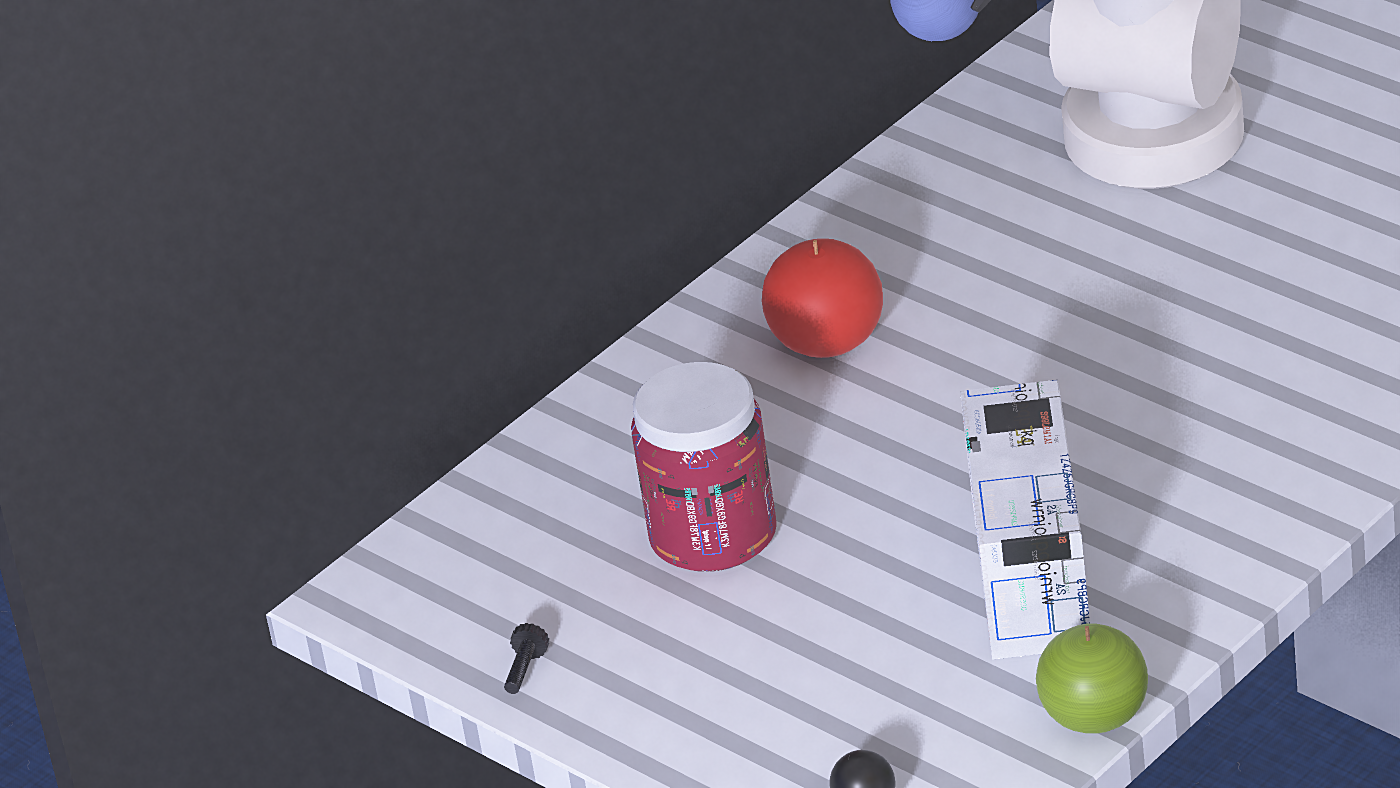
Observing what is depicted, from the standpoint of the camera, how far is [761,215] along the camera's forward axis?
4.023 m

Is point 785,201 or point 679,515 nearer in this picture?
point 679,515

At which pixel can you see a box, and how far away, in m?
[1024, 515], 3.164 m

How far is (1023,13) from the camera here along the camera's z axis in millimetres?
4203

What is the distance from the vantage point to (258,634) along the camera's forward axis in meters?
3.729

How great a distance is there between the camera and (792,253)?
11.288ft

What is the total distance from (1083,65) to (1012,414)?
0.388 metres

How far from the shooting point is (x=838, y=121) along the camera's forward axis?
405.8cm

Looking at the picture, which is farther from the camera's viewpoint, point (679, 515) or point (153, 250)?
point (153, 250)

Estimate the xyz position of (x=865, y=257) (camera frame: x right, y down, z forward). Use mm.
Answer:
(111, -91, 3446)

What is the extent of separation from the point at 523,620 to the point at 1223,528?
450mm

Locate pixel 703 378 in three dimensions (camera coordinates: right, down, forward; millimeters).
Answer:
(2, -10, 3276)

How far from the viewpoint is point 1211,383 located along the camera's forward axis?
339.5cm

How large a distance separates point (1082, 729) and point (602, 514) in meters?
0.403

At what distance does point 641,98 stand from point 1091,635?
0.873 meters

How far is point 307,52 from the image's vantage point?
3553 mm

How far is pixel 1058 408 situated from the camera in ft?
10.639
